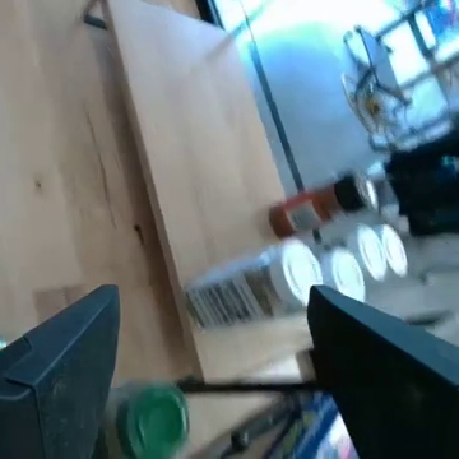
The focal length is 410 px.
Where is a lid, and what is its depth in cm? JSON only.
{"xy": [153, 416], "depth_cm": 23.3}
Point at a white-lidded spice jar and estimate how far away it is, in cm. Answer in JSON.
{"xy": [255, 287], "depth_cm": 29.6}
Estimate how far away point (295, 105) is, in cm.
242.5
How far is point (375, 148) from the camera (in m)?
2.940
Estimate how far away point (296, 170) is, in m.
2.202
